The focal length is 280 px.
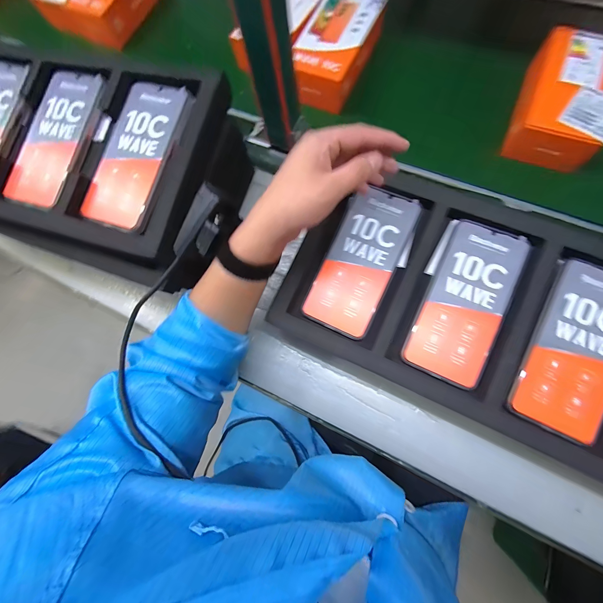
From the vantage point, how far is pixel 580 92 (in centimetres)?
37.8

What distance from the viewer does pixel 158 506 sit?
0.643 feet

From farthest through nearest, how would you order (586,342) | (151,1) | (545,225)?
(151,1), (545,225), (586,342)

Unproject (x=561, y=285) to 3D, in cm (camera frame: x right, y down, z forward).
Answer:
(27.1, -1.6, 29.3)

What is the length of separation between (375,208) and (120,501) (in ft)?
1.144

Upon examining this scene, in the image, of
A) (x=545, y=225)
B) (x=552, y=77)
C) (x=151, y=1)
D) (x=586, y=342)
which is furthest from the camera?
(x=151, y=1)

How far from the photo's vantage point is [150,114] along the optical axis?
1.047ft

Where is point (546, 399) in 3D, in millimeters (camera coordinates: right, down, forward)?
(243, 97, 278)

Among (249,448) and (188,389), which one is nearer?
(188,389)

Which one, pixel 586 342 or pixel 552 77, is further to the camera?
pixel 552 77

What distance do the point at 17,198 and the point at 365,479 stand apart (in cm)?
51.6

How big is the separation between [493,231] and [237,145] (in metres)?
0.328

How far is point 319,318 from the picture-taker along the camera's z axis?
0.320m

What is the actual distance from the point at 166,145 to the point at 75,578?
0.360m

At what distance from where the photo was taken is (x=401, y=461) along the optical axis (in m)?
0.368

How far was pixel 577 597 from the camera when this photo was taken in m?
0.523

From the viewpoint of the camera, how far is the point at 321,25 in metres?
0.455

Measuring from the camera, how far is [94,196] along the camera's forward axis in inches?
12.59

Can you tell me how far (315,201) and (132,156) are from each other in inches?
9.34

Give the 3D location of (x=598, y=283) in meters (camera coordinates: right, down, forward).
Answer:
(0.304, -0.019, 0.288)

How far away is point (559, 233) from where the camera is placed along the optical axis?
1.001ft

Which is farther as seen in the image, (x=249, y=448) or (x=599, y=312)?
(x=249, y=448)

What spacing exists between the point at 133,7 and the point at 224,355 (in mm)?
715
